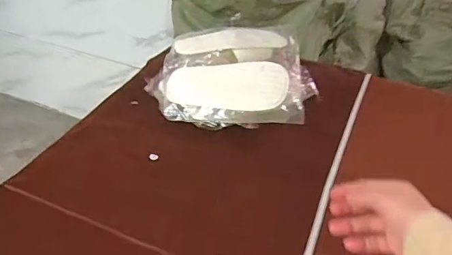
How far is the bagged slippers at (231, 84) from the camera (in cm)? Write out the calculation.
Edges: (144, 90), (315, 84)
Real size ≈ 34.4 cm
Size in pixels = √((315 - 144)² + (90 - 84)²) = 171 px
Focal length ≈ 420 px
Depth = focal length × real size / size in pixels = 420 × 34.4 / 171 = 84.5 cm
